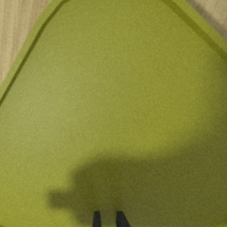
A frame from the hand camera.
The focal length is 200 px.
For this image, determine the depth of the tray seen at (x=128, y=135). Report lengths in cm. Its depth is about 10.9 cm.
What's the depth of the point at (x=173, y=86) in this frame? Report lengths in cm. Roughly 10.2 cm.
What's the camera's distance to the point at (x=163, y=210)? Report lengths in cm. The depth is 13.2 cm.
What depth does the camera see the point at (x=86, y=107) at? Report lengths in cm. Looks like 10.0 cm.
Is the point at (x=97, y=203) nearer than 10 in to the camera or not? Yes
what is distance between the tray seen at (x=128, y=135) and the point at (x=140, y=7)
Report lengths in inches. roughly 2.3 in
